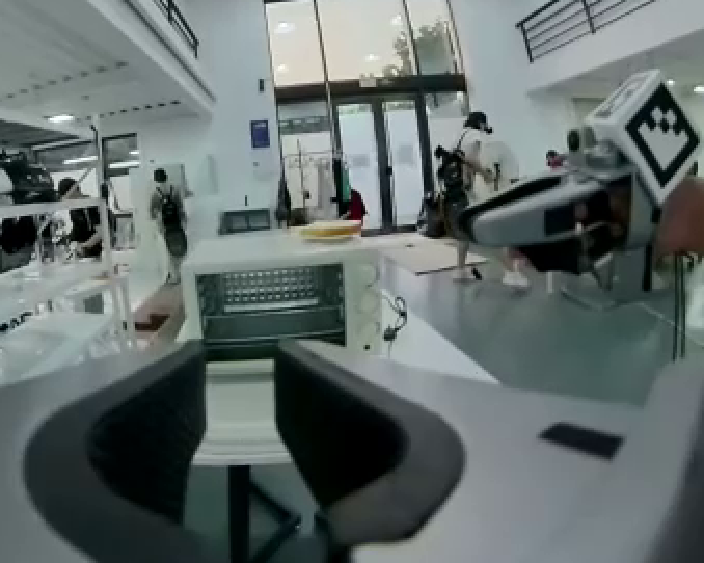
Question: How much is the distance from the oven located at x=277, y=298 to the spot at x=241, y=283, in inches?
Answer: 4.3 inches

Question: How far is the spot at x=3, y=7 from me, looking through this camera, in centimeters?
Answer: 62.5 centimeters

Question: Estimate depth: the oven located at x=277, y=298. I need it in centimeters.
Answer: 90.3 centimeters

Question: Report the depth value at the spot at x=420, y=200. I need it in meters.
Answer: 5.493 meters

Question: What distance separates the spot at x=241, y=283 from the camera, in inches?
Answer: 34.2 inches

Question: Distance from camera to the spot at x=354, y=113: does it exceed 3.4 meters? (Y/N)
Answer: Y

